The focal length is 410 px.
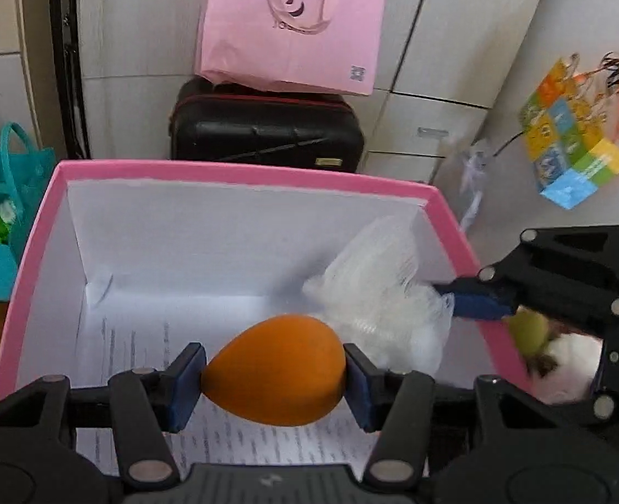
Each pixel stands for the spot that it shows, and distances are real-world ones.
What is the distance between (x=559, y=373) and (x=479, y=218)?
963mm

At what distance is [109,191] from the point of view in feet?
0.604

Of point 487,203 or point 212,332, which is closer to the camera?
point 212,332

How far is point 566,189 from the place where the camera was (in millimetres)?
724

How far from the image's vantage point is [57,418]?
2.71 inches

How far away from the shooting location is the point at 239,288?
26.3cm

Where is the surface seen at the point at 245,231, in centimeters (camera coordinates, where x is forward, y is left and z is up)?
(22.5, 3.5, 1.2)

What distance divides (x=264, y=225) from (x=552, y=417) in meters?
0.177

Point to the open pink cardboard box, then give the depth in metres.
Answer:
(24, 269), 0.128 metres

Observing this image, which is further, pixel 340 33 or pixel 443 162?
pixel 443 162

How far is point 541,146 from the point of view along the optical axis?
77.2 centimetres

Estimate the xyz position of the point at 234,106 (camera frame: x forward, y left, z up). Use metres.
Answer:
(0.687, 0.128, 0.258)

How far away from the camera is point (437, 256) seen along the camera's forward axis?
22.2cm

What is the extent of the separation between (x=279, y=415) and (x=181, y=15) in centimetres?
77.8

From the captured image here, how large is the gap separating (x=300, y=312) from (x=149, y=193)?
0.130 m

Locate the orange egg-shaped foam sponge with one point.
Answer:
(275, 378)

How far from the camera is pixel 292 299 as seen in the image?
27.8 cm

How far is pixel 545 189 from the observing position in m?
0.746

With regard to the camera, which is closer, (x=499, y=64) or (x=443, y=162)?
(x=499, y=64)
